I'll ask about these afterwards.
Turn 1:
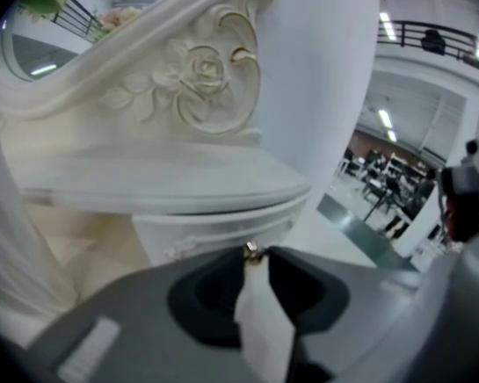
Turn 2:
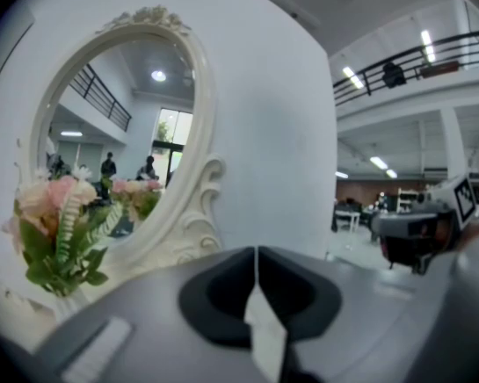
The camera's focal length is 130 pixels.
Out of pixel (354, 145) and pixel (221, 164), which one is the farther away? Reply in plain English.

In terms of distance to the camera, between pixel (354, 145) and pixel (221, 164) the larger belongs to pixel (354, 145).

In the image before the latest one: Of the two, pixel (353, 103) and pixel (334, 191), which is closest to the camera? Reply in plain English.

Checking pixel (353, 103) against pixel (334, 191), the one with less depth is pixel (353, 103).

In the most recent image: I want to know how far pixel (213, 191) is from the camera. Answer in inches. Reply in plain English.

From the lens, pixel (213, 191) is about 11.0 inches away.

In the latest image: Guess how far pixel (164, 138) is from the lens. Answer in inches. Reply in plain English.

The scene depth at pixel (164, 138) is 10.8 inches.

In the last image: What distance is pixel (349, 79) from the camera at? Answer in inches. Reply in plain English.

Looking through the camera, pixel (349, 79) is about 68.2 inches away.

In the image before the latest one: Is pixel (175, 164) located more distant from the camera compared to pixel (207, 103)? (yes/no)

No.

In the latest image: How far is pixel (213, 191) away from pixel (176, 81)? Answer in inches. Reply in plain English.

A string stretched from pixel (213, 191) to pixel (176, 81) would measure 11.8 inches.

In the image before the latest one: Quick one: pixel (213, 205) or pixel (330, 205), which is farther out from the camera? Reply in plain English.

Of pixel (330, 205) and pixel (213, 205), the one farther from the camera is pixel (330, 205).

